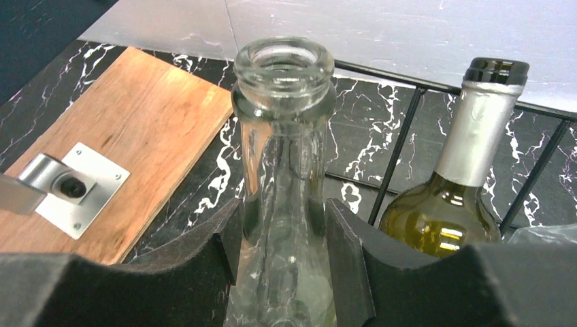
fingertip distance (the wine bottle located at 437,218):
9.6 cm
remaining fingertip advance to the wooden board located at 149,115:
24.7 cm
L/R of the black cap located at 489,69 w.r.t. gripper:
Right
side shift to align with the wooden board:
Left: 19.4 cm
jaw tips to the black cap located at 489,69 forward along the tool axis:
5.4 cm
